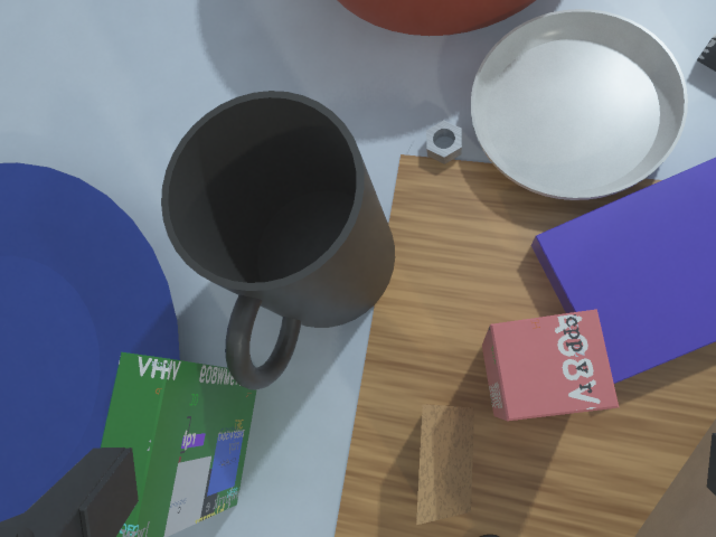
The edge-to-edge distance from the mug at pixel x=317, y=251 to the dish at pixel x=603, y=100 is 6.3 cm.
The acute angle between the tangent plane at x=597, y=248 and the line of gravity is 90°.
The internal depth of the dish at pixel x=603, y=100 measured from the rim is 1.4 cm.
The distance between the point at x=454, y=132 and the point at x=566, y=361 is 15.6 cm.
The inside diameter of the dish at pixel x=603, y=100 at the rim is 10.6 cm.
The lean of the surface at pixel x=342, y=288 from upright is 0°.
